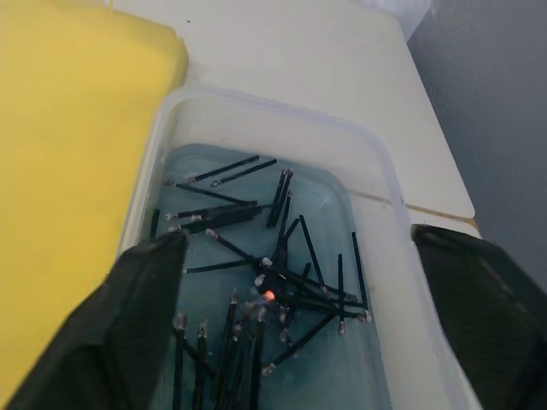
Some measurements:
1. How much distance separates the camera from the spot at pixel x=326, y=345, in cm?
about 18 centimeters
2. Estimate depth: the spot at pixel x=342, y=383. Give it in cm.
about 18 centimeters
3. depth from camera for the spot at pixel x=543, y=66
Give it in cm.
about 33 centimeters
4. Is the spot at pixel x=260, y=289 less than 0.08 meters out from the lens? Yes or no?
no
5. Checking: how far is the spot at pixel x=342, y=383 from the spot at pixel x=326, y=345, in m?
about 0.02 meters
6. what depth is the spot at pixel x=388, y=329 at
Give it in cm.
about 19 centimeters
